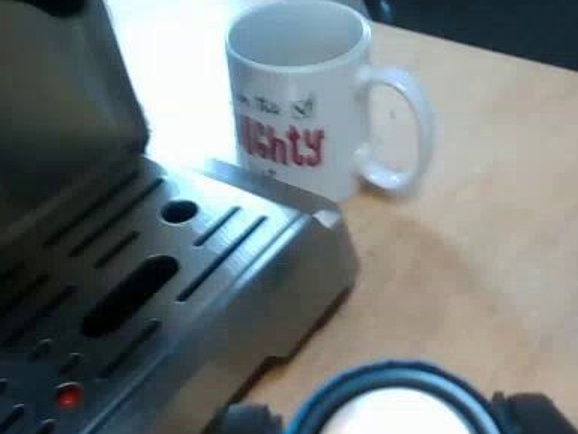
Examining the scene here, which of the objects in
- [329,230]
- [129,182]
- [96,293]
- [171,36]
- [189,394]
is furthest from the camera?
[171,36]

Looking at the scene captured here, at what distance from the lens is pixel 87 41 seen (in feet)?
1.475

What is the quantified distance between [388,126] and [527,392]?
9.17 inches

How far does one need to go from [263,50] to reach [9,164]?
0.170 metres

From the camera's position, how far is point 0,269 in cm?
42.2

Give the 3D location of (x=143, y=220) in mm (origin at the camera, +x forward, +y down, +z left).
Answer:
(443, 2, 69)

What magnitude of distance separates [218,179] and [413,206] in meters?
0.124

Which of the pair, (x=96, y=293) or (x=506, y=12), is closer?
(x=96, y=293)

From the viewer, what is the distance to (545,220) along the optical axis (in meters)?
0.509

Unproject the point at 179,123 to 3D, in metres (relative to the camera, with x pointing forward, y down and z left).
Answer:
(0.609, -0.061, 0.071)

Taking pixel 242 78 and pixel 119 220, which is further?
pixel 242 78

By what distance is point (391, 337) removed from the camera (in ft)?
1.469

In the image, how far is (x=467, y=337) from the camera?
0.443 meters

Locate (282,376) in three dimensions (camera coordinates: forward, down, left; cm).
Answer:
(43.3, 7.6, 0.3)

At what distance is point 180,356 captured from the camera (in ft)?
1.226

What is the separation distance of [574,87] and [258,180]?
0.265 m

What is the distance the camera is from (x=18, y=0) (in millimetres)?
339

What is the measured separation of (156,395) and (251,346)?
0.053 m

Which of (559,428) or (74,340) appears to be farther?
(74,340)

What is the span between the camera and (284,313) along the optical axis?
41.4cm

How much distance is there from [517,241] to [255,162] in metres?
0.153

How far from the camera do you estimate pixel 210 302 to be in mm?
394

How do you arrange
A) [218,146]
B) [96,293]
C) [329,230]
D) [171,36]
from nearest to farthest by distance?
[96,293]
[329,230]
[218,146]
[171,36]
